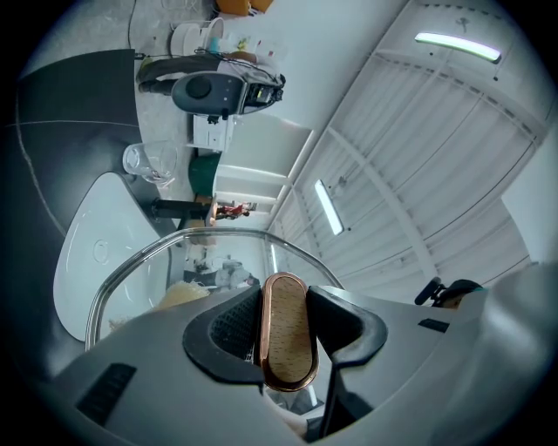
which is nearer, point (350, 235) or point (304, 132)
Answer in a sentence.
Point (350, 235) is the nearer one.
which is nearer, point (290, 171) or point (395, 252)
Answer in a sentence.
Point (395, 252) is the nearer one.
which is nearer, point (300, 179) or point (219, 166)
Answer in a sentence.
Point (219, 166) is the nearer one.
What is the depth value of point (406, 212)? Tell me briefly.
About 129 centimetres from the camera.
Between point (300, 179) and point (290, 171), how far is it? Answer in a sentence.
I'd say 39 centimetres.
